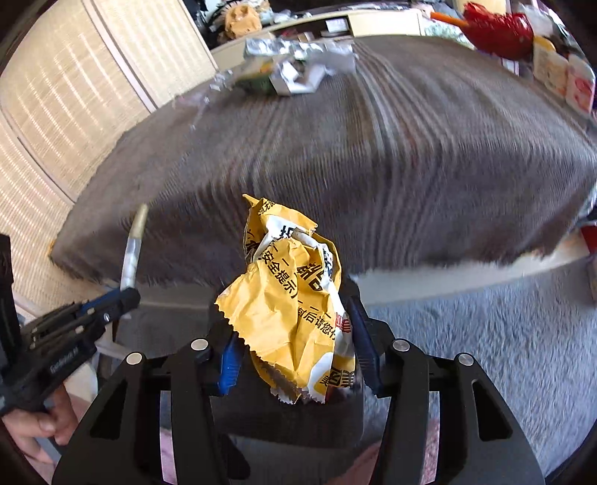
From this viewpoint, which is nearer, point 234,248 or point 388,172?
point 388,172

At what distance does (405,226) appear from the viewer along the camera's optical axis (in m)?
0.17

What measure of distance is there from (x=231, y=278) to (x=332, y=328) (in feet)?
0.69

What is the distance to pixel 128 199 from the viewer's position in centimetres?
20.0

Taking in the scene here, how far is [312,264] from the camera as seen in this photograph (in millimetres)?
97

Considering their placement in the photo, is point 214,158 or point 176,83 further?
point 176,83

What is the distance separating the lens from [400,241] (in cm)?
19.3

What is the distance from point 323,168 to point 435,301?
41.1 centimetres

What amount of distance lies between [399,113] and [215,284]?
28.6cm

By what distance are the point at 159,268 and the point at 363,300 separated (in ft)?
1.14

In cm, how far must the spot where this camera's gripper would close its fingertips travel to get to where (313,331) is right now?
4.4

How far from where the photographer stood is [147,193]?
18.4 cm

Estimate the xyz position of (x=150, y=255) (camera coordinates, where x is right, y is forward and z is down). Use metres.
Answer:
(-0.179, 0.238, 0.012)

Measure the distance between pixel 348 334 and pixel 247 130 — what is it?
17.7cm

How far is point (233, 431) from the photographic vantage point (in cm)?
18.7

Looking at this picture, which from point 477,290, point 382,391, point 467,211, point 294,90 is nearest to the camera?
point 382,391

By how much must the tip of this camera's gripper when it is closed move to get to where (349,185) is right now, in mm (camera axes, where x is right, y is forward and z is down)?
(31, 10, -74)

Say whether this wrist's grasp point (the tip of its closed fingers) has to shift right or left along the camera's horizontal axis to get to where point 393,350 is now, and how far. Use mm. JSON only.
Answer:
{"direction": "right", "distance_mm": 32}

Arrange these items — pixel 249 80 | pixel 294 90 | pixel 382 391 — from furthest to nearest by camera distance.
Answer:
pixel 249 80 > pixel 294 90 > pixel 382 391

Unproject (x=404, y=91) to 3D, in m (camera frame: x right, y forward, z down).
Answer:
(0.093, 0.151, -0.135)

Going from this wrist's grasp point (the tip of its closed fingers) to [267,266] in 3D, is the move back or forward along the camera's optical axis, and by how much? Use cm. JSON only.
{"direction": "back", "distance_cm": 3.4}

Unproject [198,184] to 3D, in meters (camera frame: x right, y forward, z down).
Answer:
(-0.074, 0.156, -0.046)

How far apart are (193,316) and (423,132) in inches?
24.06

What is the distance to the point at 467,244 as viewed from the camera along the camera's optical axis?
192mm

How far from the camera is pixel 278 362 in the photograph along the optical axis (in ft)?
0.25

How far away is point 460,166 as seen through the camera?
0.376 ft

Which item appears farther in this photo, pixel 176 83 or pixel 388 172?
pixel 176 83
